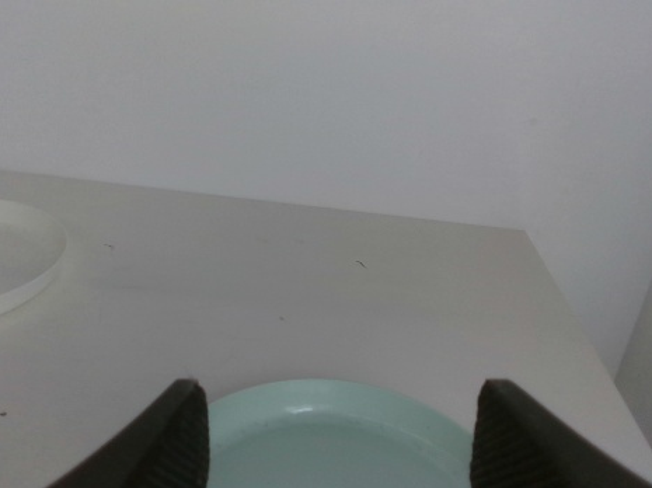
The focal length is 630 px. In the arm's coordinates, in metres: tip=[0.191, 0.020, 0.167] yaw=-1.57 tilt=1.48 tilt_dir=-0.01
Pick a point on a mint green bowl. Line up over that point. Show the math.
Mint green bowl: pixel (327, 442)
Spot straight below the gripper: below the picture
Offset right in the picture ≈ 0.017 m
Offset up in the picture ≈ 0.174 m
Picture right, in the arm's axes = (cos(yaw), sin(yaw)) = (cos(-1.57), sin(-1.57)) = (0.001, -1.000)
Picture up, in the arm's axes = (-sin(yaw), cos(yaw)) = (1.000, 0.001)
Move = offset right × picture right + offset up × picture up = 0.017 × (0.001, -1.000) + 0.174 × (1.000, 0.001) = (0.174, -0.017) m
Target = tip + move = (0.191, 0.020) + (0.174, -0.017) = (0.365, 0.003) m
Length of the move = √(0.174² + (-0.017)²) = 0.175 m
Lined up before the move (within 0.02 m)? 0.175 ≥ 0.02, so no
